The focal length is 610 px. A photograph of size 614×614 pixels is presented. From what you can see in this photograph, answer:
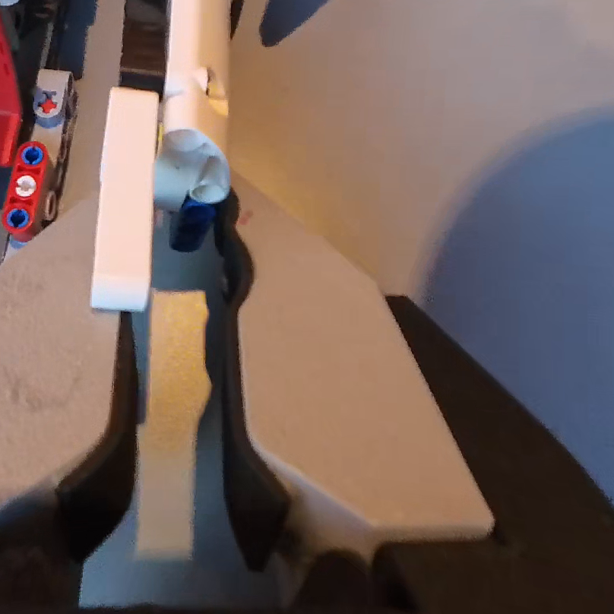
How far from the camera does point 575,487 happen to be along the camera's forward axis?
0.255 ft

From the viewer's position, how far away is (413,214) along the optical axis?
172 millimetres

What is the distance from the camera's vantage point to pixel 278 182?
0.166m

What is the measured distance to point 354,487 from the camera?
73 mm

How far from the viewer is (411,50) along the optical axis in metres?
0.182

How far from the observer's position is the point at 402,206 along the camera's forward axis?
17.2 centimetres

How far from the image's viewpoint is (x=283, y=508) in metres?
0.073

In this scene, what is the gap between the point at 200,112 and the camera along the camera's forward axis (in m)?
0.101
